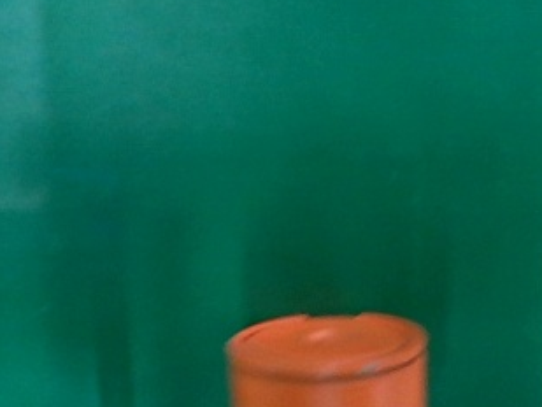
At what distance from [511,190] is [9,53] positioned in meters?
0.126

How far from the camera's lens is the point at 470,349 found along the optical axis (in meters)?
0.179

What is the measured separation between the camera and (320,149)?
17.1 cm

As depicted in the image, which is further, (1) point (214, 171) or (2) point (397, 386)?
(1) point (214, 171)

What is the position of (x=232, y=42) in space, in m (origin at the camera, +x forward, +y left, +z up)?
(0.164, 0.009, 0.037)

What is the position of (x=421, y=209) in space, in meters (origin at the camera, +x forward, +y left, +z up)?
(0.174, -0.039, -0.002)

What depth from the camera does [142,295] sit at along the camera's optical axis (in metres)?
0.170

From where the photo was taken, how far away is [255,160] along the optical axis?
6.68 inches

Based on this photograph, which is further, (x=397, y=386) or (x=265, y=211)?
(x=265, y=211)

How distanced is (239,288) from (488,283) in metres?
0.066

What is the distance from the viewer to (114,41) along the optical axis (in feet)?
0.528

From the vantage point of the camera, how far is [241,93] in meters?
0.166

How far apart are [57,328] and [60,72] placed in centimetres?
6.1

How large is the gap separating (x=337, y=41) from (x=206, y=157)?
0.139 ft

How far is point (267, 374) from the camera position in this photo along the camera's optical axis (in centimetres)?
13.2

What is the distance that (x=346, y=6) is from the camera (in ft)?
0.546

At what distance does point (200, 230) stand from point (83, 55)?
4.9 centimetres

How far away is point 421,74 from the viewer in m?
0.171

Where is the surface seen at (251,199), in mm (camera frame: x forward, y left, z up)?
(170, 5, 1)
